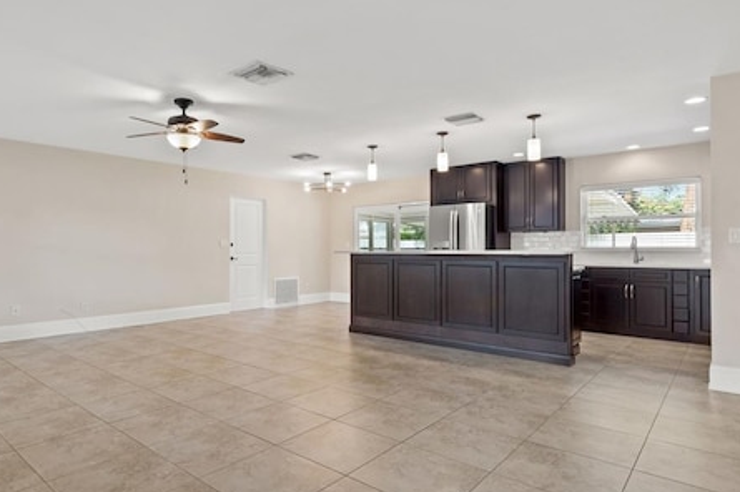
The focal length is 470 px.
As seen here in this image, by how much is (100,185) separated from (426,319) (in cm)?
482

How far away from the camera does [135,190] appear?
664cm

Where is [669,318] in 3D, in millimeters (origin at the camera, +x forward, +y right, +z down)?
(6049, 3568, 874)

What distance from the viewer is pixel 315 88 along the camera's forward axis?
157 inches

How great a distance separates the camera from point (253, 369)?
14.1 feet

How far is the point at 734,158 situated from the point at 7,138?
24.5ft

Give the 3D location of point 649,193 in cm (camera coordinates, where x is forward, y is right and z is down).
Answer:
(676, 374, -71)

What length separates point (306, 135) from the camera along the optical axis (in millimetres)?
5565

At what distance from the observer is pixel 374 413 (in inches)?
128

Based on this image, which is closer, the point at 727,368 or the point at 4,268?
the point at 727,368

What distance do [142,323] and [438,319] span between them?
14.2 feet

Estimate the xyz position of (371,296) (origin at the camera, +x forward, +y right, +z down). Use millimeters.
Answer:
(6075, -9, 657)

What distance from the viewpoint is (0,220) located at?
17.1 feet

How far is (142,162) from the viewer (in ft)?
22.1

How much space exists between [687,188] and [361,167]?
14.7 feet

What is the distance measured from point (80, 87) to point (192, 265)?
408 cm

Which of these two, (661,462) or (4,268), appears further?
(4,268)

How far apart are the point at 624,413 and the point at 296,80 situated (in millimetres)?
3463

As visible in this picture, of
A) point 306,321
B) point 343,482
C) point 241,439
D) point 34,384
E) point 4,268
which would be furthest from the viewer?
point 306,321

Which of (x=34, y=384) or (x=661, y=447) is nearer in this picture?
(x=661, y=447)

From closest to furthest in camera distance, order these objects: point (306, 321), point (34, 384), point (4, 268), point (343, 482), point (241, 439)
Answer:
point (343, 482)
point (241, 439)
point (34, 384)
point (4, 268)
point (306, 321)

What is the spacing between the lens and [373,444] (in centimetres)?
274

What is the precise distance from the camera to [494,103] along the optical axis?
4570 mm
